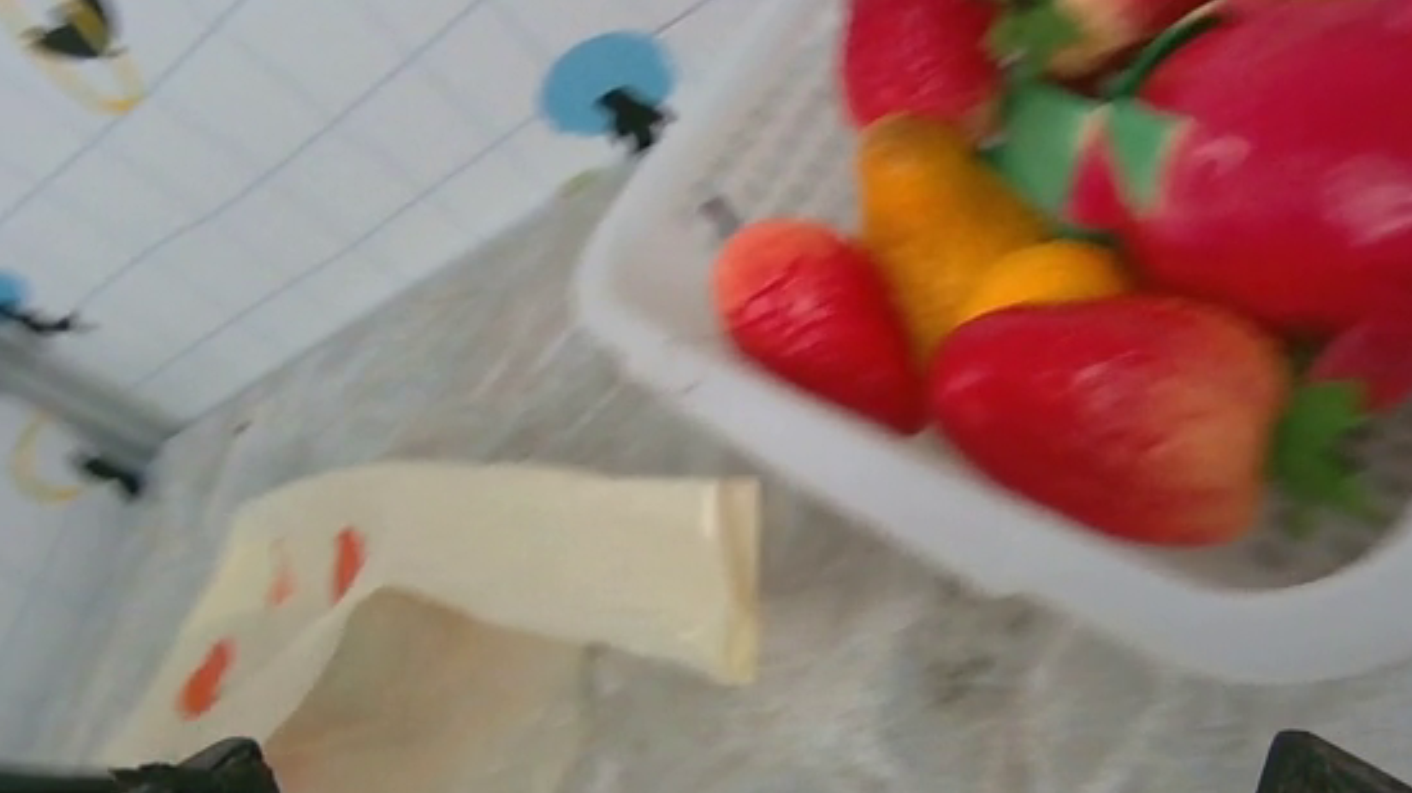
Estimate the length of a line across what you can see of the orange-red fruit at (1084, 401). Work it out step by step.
Physical size ~ 7.2 cm
Edges: (933, 365), (1267, 446)
Apparent size = sqrt((1267 - 933)**2 + (446 - 365)**2) = 344 px
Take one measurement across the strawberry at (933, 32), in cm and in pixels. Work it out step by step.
Physical size ~ 4.2 cm
Edges: (848, 24), (983, 37)
Apparent size = sqrt((983 - 848)**2 + (37 - 24)**2) = 136 px
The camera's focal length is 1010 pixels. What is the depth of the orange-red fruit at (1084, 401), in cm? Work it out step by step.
Depth = focal length * physical size / apparent size = 1010 * 7.2 / 344 = 21.1 cm
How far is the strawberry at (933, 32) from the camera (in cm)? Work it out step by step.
Depth = focal length * physical size / apparent size = 1010 * 4.2 / 136 = 31.2 cm
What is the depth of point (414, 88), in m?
0.602
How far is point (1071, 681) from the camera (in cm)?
26.8
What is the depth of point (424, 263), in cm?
71.8
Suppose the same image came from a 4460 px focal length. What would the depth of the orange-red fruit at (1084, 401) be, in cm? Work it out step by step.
Depth = focal length * physical size / apparent size = 4460 * 7.2 / 344 = 93.3 cm
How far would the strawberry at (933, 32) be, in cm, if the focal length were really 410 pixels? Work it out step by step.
Depth = focal length * physical size / apparent size = 410 * 4.2 / 136 = 12.7 cm
